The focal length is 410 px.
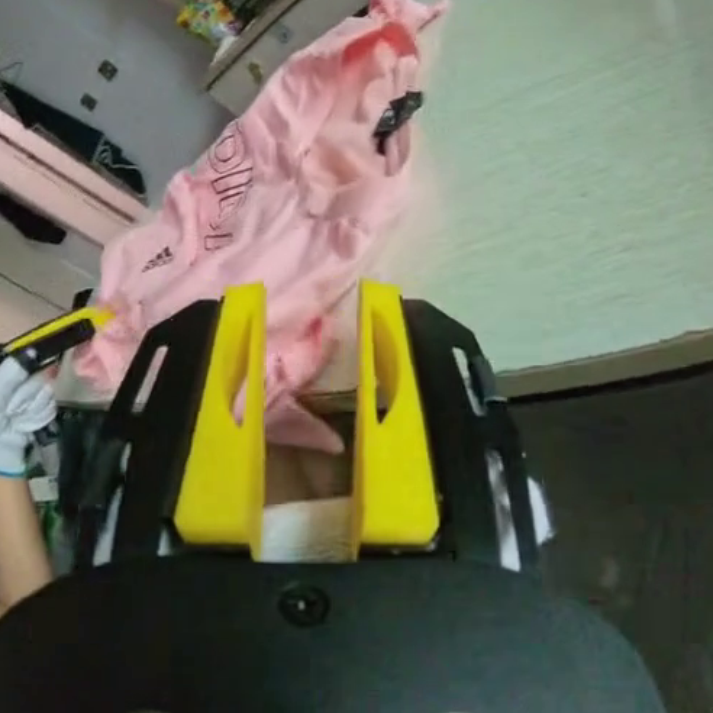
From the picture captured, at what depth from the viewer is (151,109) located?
5.771 ft

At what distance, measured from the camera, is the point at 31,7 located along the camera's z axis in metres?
1.098

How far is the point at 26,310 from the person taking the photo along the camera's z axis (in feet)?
9.738

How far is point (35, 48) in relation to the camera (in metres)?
1.319

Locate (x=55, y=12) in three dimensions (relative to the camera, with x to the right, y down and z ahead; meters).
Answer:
(-1.453, -1.618, 1.157)

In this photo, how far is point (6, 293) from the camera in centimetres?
283.1

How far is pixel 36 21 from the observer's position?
3.845ft

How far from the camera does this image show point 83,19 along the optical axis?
1.223m

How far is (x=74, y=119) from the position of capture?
5.942ft

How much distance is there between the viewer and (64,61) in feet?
4.688

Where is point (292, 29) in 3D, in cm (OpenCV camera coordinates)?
(-18.3, -99.6, 98.5)

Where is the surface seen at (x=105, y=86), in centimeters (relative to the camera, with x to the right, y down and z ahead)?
(-135.1, -141.7, 160.8)
